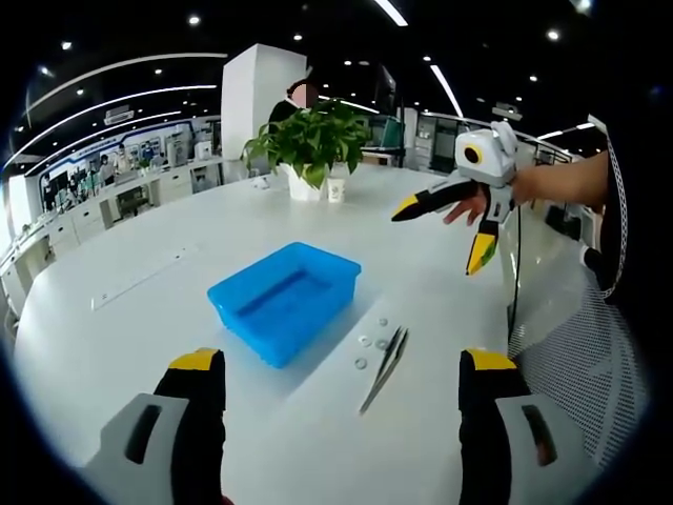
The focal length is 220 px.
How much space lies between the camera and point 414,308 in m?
0.296

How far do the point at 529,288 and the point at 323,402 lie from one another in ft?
1.130

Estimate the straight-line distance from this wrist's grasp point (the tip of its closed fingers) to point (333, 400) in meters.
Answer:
0.104

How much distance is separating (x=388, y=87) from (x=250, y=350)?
195.8cm

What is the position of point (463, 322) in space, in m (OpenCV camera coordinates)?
(0.173, 0.096, 0.268)

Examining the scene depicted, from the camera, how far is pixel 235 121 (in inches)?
109.80

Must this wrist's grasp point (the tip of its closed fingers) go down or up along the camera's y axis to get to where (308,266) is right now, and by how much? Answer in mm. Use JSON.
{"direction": "up", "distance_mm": 39}

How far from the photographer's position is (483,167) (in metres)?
0.218

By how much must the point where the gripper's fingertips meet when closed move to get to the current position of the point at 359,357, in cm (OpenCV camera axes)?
(1.7, 5.5, 11.1)

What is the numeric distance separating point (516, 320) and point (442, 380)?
0.193m

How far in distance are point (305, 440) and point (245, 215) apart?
0.586 metres

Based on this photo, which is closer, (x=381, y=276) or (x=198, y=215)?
(x=381, y=276)

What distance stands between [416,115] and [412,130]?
0.469 meters

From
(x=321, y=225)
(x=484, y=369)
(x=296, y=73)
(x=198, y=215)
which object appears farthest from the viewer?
(x=296, y=73)

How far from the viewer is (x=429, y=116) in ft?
15.064

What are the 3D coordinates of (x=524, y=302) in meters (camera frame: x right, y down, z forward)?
(0.297, 0.078, 0.262)

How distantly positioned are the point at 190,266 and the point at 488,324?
51.8cm

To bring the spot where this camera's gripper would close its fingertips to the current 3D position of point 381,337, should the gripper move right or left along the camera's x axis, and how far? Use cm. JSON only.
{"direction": "right", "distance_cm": 4.6}

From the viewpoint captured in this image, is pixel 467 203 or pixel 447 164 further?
pixel 447 164

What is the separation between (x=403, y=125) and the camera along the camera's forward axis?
1.568 m

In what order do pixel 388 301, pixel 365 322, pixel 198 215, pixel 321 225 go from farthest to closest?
pixel 198 215, pixel 321 225, pixel 388 301, pixel 365 322

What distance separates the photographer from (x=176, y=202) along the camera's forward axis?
0.752 m

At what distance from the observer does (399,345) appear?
0.789ft

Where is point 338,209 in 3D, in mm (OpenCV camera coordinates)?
(-7, -131, 650)

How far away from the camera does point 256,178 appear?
3.561 ft

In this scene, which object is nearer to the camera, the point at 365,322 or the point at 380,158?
the point at 365,322

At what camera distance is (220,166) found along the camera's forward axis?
3370mm
